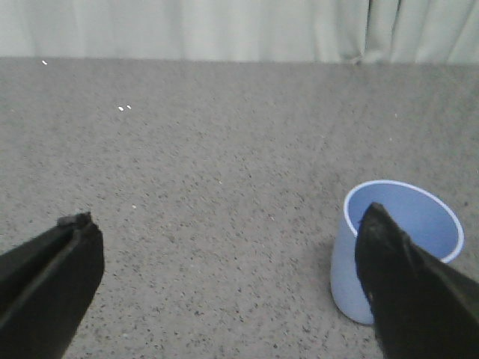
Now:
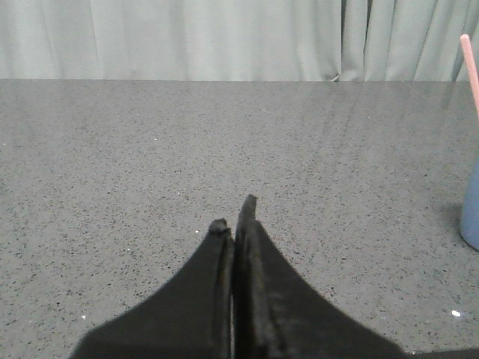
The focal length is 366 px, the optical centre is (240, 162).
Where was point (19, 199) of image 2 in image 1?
out of view
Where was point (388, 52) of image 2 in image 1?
[422, 30]
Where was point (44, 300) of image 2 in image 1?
out of view
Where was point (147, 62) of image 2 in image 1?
[136, 38]
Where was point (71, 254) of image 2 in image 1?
hidden
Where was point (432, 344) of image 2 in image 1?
out of view
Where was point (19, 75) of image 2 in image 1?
out of view
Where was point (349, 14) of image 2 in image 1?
out of view
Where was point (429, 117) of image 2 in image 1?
[468, 119]
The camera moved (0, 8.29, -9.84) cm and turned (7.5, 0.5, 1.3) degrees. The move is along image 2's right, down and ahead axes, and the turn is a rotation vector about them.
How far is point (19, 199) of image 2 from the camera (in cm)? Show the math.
In image 1: out of view, so can't triangulate
Depth ≈ 43.8 cm
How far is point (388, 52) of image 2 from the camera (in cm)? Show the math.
In image 1: (422, 30)
Lens distortion: small
Without the rotation = (422, 30) rotated by (-7.5, -0.5, -1.3) degrees = (409, 79)
Shift in y = 79 - 52 = 27 px
Pixels from centre = 79 - 162 = -83 px
Depth = (focal length × move down - pixels from centre × move ahead) / shift = (366 × 8.29 - (-83) × (-9.84)) / 27 = (3034.14 - 816.72) / 27 = 2217.42 / 27 = 82.1 cm
